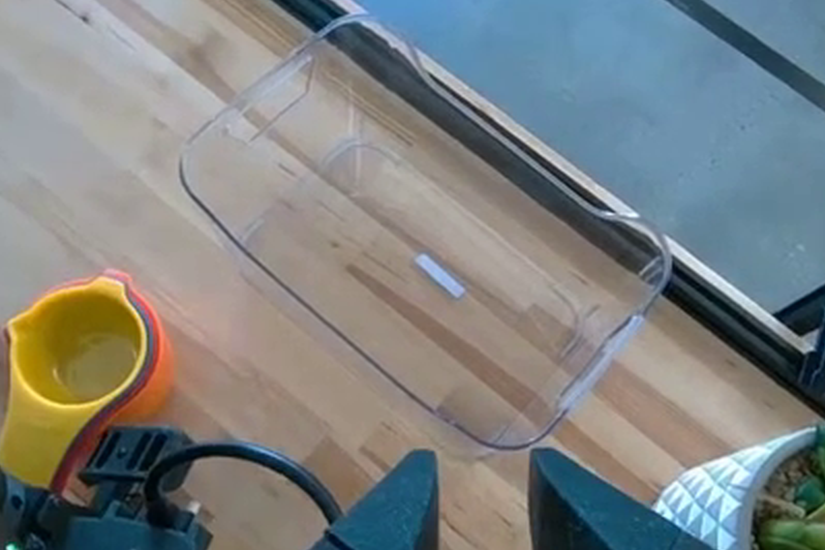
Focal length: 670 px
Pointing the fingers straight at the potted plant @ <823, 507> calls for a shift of 0.171m right and 0.114m down.
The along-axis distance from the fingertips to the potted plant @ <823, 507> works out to 0.168m.
